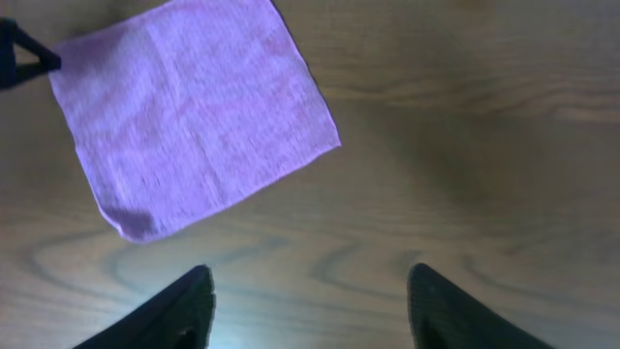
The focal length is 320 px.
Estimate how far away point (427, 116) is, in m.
0.40
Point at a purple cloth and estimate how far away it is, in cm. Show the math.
Location: (188, 96)
Edges: (78, 154), (304, 62)
Size in pixels = √((304 - 78)² + (154 - 62)²) = 244 px
Actual size ≈ 30.1 cm
Depth = focal length × actual size / size in pixels = 320 × 30.1 / 244 = 39.5 cm
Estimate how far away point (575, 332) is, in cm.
34.6
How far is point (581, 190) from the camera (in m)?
0.38
